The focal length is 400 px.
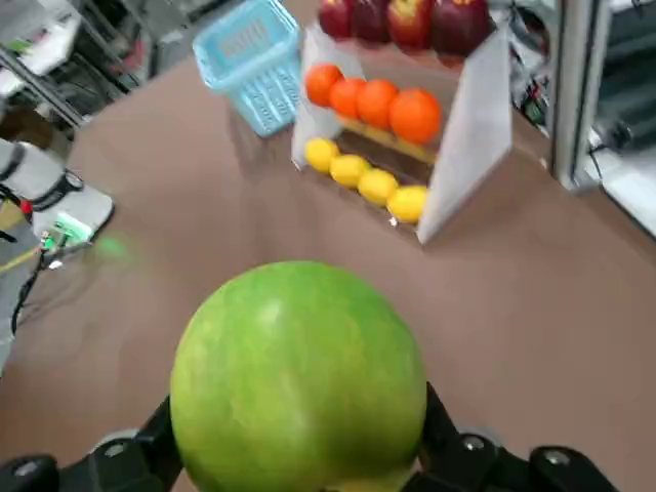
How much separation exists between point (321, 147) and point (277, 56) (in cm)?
20.7

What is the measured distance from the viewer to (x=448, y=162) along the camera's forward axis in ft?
1.829

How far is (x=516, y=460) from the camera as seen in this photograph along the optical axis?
98mm

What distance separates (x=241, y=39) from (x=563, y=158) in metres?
0.818

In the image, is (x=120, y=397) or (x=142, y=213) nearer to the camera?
(x=120, y=397)

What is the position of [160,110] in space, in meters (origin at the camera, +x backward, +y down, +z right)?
(-1.264, -0.441, -0.541)

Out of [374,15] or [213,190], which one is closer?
[374,15]

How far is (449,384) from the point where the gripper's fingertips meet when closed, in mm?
401

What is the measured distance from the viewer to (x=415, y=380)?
0.373 feet

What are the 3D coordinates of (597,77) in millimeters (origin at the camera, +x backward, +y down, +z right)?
(-479, -208, 326)

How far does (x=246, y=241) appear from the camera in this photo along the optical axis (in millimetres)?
778

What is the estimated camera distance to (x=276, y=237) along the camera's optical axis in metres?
0.754

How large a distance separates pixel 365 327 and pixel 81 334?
2.899ft

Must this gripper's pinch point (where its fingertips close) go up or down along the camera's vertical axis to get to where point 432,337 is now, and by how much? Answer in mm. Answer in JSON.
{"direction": "down", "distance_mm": 69}

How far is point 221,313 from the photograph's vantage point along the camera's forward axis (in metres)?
0.112

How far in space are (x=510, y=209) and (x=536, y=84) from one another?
0.273 m

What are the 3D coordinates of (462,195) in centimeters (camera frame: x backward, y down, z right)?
(-62.8, -8.3, 21.1)

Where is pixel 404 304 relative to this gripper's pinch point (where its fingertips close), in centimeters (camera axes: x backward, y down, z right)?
(-43.0, 3.0, 11.9)

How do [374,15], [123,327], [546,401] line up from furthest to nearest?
[123,327]
[374,15]
[546,401]

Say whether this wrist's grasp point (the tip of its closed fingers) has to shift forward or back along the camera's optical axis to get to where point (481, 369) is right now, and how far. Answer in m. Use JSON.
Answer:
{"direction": "forward", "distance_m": 0.343}

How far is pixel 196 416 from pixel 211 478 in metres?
0.016

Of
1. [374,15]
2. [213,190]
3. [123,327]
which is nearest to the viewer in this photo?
[374,15]

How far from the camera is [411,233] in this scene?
2.129 ft

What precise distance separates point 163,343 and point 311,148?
456mm

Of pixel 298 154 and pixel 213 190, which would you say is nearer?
pixel 298 154

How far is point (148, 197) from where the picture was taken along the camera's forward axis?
3.287 ft

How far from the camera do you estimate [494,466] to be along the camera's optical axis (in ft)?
0.298
